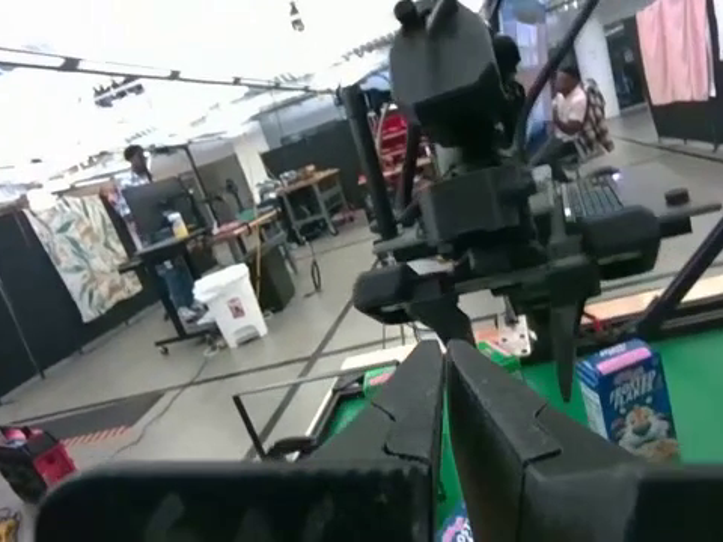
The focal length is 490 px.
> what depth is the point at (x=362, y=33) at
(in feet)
16.3 feet
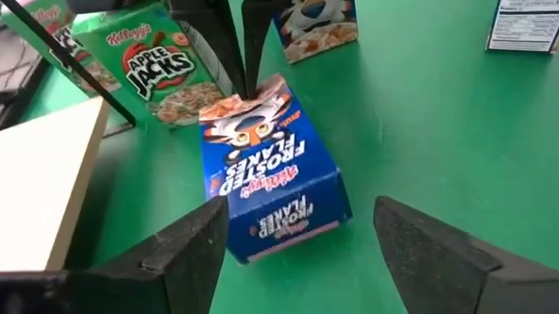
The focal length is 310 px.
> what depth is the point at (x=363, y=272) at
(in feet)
0.6 feet
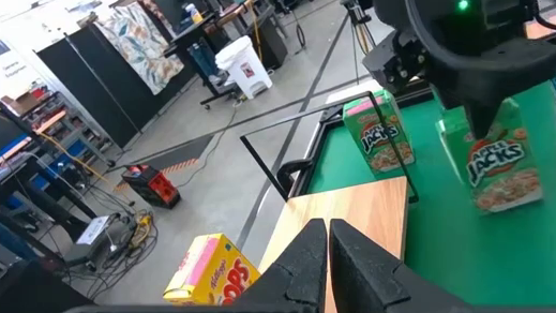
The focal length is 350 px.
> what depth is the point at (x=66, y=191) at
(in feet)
10.9 feet
